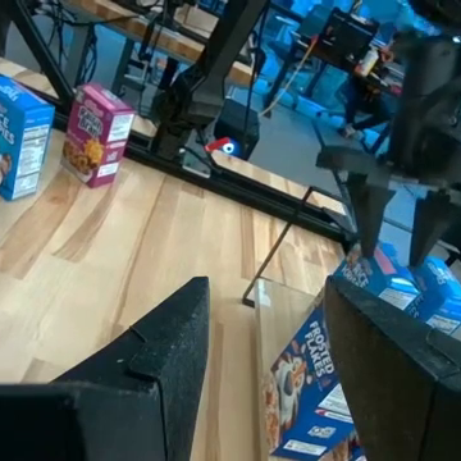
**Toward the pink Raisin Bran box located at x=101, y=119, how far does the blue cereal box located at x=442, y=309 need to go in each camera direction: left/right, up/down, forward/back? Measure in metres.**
Left: 0.377 meters, then up: 0.220 meters, then forward: 0.130 meters

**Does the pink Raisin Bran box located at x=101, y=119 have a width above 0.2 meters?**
Nope

